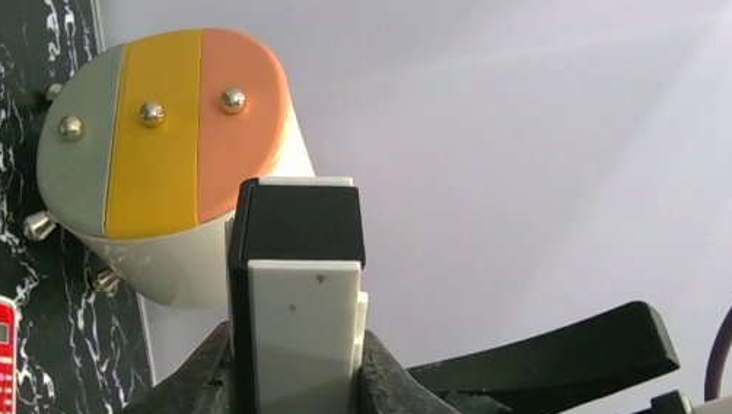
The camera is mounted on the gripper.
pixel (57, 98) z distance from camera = 0.59m
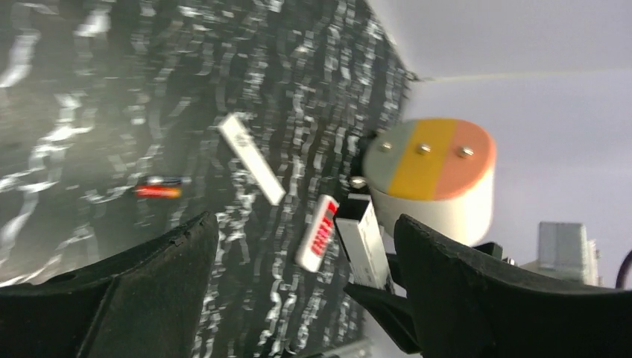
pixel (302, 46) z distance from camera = 0.50m
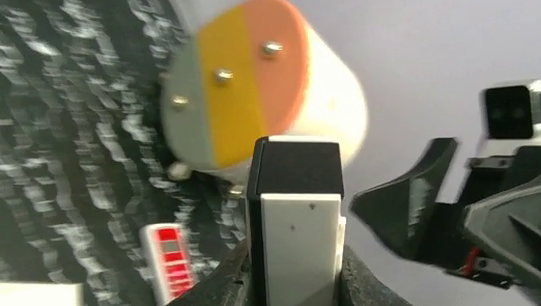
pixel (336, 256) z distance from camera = 0.11m
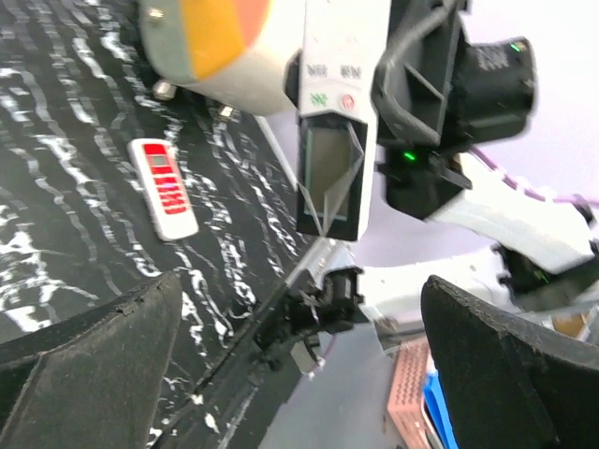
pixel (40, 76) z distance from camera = 0.44m
